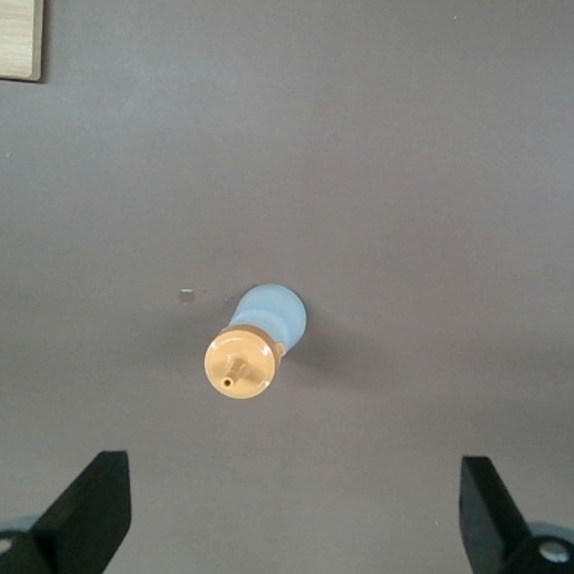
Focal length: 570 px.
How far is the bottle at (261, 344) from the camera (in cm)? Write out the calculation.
Real span ≈ 4.8 cm
Opposite edges: (229, 323), (281, 358)
Span in the image = √((281 − 229)² + (358 − 323)²) = 63 px
Distance = focal length × real span / span in the image = 570 × 4.8 / 63 = 43.4 cm
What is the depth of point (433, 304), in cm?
56.8
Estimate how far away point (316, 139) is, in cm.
55.0
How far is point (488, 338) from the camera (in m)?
0.57
